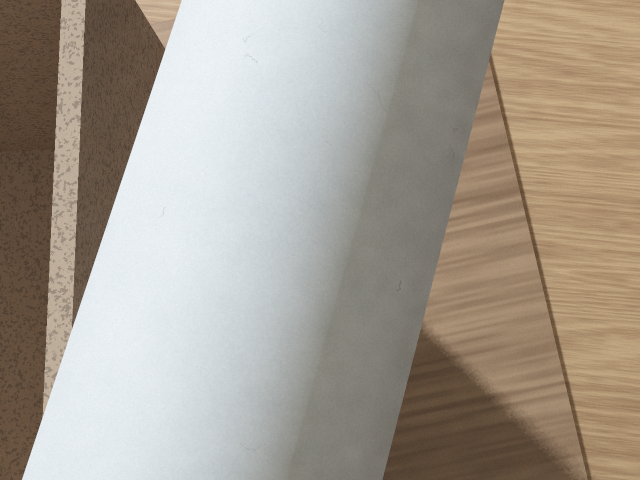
Operator: Out of the spot at (x=56, y=43) and the spot at (x=175, y=189), which is closer in?
Robot: The spot at (x=175, y=189).
Operator: Is the spot at (x=386, y=474) farther from the camera than the spot at (x=387, y=315), or is it the other way around?
Robot: The spot at (x=386, y=474).
Operator: Given the spot at (x=285, y=112) and the spot at (x=558, y=232), return the one closer to the camera.
Robot: The spot at (x=285, y=112).
Operator: Please report the distance between the lens and the spot at (x=39, y=279).
Robot: Roughly 78.7 centimetres.
Operator: Report the point-to-point distance between the spot at (x=285, y=112) and the spot at (x=39, y=279).
Robot: Roughly 45.6 centimetres.
Operator: Taking depth into account, what's the distance between the spot at (x=386, y=474) and the spot at (x=558, y=232)?
Robot: Roughly 13.3 centimetres.
Operator: The spot at (x=175, y=189) is how far from the spot at (x=387, y=315)?
Robot: Roughly 5.0 centimetres.
